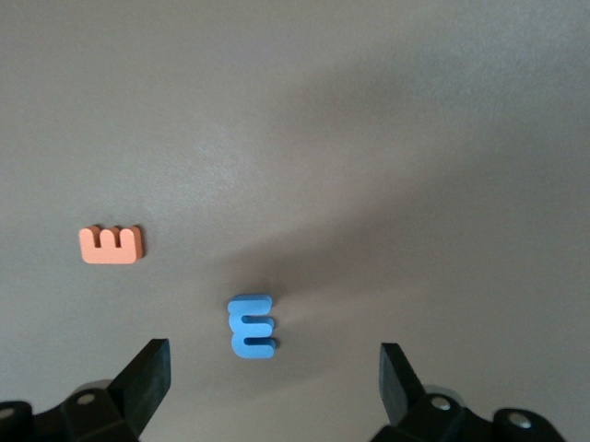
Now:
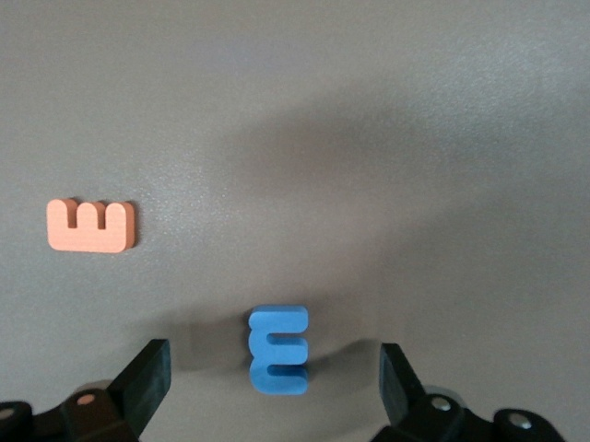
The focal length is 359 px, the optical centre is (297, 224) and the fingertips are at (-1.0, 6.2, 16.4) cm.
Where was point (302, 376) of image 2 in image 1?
[270, 344]
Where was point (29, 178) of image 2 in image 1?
[63, 209]
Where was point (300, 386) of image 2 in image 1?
[269, 352]
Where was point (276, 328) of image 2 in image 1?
[248, 311]
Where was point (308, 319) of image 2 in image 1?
[271, 305]
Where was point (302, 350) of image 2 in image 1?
[268, 327]
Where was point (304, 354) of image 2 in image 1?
[270, 330]
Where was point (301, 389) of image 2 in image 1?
[270, 354]
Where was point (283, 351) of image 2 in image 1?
[254, 327]
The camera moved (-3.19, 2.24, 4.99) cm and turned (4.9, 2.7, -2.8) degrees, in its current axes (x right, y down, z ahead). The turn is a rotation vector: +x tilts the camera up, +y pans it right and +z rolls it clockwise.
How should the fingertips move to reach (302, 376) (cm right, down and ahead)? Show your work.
In image 1: (270, 344)
Lens distortion: small
Without the rotation = (270, 344) rotated by (-4.9, -2.7, 2.8) degrees = (245, 378)
Disparity in x = 245 - 302 = -57 px
Pixels from centre = 245 - 297 = -52 px
Depth = (focal length * move right - pixels from centre * move ahead) / disparity = (359 * (-3.19) - (-52) * 4.99) / (-57) = (-1145.21 - (-259.48)) / (-57) = -885.73 / (-57) = 15.5 cm
Right of the camera = (x - centre x) * depth / focal length = (302 - 297) * 15.5 / 359 = 0.2 cm
Down from the camera = (y - centre y) * depth / focal length = (376 - 224) * 15.5 / 359 = 6.6 cm
Offset = (right, down, depth) - fingertips = (0.2, 6.6, 15.5) - (-1.0, 6.2, 16.4) = (1.2, 0.4, -0.9) cm
Would the fingertips close on that exact spot? yes
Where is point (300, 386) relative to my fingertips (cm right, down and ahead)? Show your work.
In image 1: (269, 352)
Lens distortion: small
Without the rotation = (269, 352) rotated by (-4.9, -2.7, 2.8) degrees = (243, 387)
Disparity in x = 243 - 300 = -57 px
Pixels from centre = 243 - 297 = -54 px
Depth = (focal length * move right - pixels from centre * move ahead) / disparity = (359 * (-3.19) - (-54) * 4.99) / (-57) = (-1145.21 - (-269.46)) / (-57) = -875.75 / (-57) = 15.4 cm
Right of the camera = (x - centre x) * depth / focal length = (300 - 297) * 15.4 / 359 = 0.1 cm
Down from the camera = (y - centre y) * depth / focal length = (386 - 224) * 15.4 / 359 = 6.9 cm
Offset = (right, down, depth) - fingertips = (0.1, 6.9, 15.4) - (-1.0, 6.2, 16.4) = (1.1, 0.7, -1.0) cm
Would the fingertips close on that exact spot? yes
